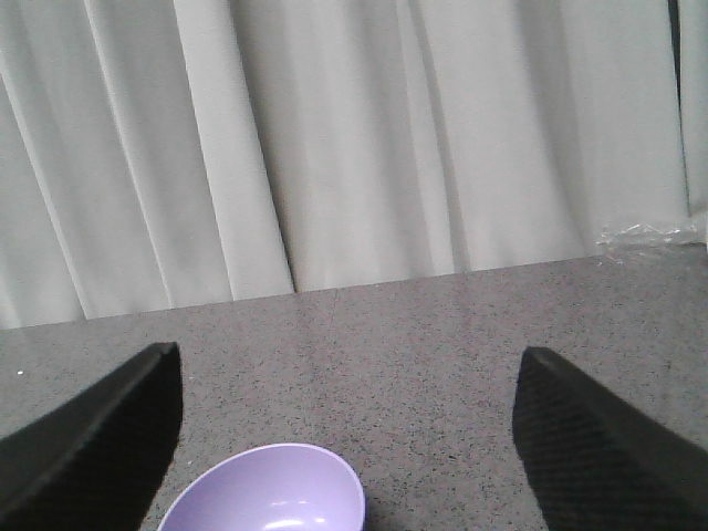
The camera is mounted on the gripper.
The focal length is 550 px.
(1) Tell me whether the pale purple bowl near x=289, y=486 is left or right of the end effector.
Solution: left
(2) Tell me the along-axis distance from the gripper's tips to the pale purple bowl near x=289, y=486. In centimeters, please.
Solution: 21.2 centimeters
